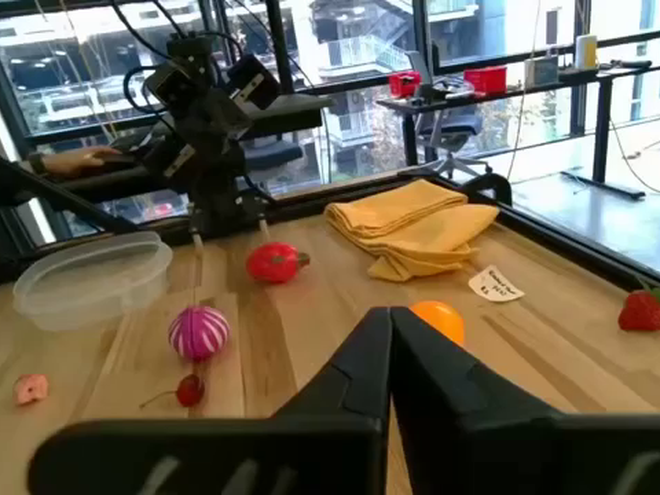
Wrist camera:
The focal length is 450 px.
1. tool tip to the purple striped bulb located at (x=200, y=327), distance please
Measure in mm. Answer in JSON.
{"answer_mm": 344}
